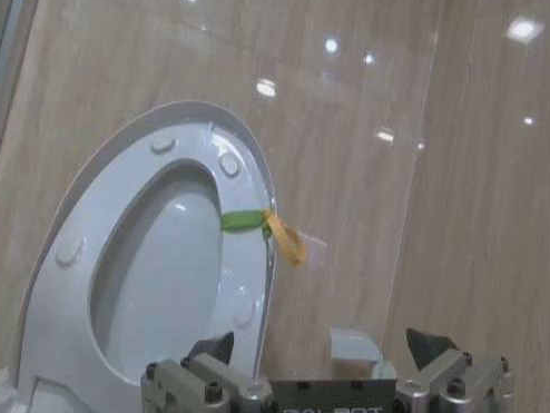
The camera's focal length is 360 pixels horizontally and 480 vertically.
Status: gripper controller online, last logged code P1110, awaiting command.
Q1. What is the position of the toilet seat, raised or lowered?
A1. The toilet seat is raised.

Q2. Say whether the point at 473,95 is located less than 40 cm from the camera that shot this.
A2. No.

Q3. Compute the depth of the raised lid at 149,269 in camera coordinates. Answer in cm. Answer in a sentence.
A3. From the viewpoint of this photo, the raised lid at 149,269 is 67.8 cm away.

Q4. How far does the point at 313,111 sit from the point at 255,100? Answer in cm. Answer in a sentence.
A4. The point at 255,100 and the point at 313,111 are 15.8 cm apart.

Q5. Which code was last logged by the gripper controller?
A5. P1110

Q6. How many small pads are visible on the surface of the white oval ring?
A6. Four pads

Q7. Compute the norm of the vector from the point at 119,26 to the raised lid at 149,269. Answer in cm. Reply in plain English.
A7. Straight-line distance, the point at 119,26 to the raised lid at 149,269: 58.9 cm.

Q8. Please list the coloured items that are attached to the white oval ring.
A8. A green strip and a yellow-orange strip

